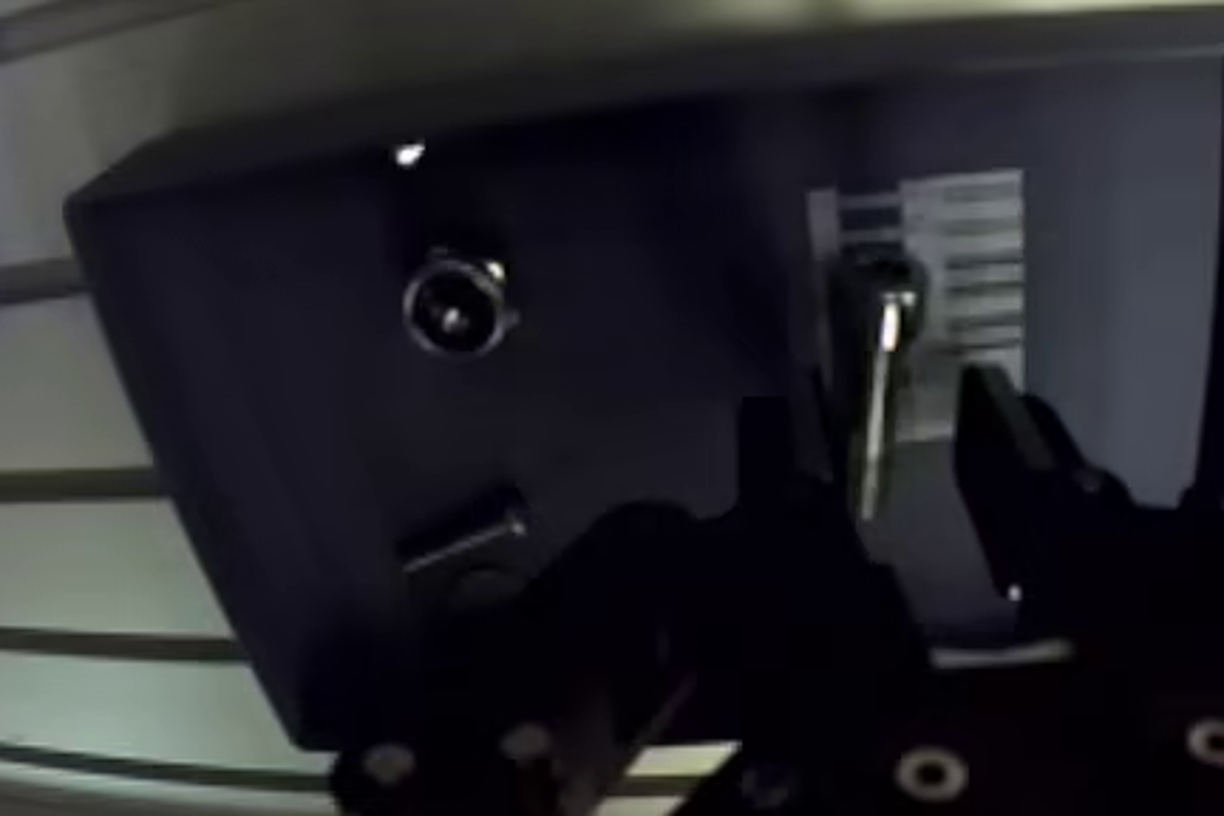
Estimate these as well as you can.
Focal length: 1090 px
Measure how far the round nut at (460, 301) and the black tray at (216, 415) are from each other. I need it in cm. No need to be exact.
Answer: Around 5 centimetres.
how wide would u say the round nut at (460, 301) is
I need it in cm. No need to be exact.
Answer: Around 2 centimetres.
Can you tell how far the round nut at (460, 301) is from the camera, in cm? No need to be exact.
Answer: Around 18 centimetres.
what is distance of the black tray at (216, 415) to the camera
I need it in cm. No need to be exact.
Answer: Around 18 centimetres.
